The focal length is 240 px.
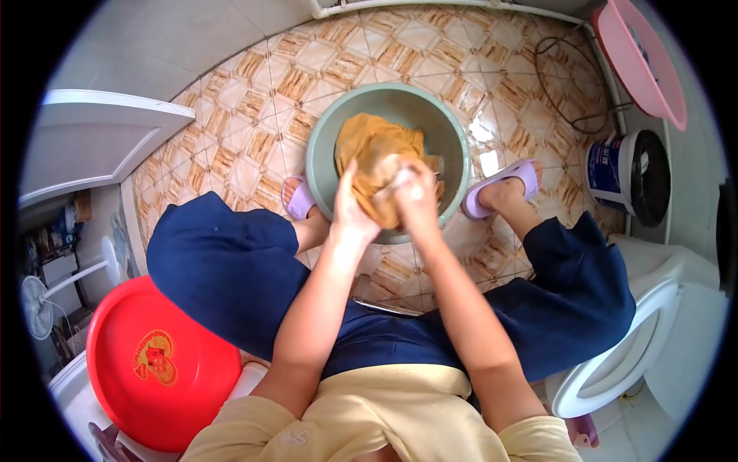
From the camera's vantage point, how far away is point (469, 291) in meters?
0.306

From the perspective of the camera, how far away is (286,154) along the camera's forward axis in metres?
0.600

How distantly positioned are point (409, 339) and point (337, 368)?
0.390 ft

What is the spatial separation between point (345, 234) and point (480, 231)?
1.414ft

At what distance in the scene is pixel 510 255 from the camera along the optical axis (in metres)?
0.611

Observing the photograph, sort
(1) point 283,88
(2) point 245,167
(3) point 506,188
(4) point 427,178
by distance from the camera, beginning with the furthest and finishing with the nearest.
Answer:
(2) point 245,167
(1) point 283,88
(3) point 506,188
(4) point 427,178

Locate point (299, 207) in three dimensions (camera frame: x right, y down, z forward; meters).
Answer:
(-0.193, -0.079, 0.573)

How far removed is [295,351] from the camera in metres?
0.278

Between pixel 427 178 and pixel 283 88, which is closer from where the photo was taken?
pixel 427 178

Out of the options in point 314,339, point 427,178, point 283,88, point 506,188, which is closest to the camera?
point 314,339

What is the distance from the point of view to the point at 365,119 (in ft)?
1.610

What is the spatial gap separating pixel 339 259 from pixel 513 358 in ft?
0.977

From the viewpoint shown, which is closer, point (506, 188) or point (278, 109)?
point (506, 188)

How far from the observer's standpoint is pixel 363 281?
654 mm

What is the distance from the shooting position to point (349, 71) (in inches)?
20.83

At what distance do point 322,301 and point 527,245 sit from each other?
0.400 metres

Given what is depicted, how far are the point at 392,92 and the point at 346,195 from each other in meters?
0.275

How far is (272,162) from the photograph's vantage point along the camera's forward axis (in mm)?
610

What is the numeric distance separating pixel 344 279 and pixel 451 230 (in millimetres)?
382

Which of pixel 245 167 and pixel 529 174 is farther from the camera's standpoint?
pixel 245 167

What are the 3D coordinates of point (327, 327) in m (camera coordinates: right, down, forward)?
(-0.069, 0.126, 0.315)

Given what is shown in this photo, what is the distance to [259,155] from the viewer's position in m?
0.605

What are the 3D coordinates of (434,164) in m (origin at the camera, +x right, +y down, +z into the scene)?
(0.144, -0.182, 0.547)
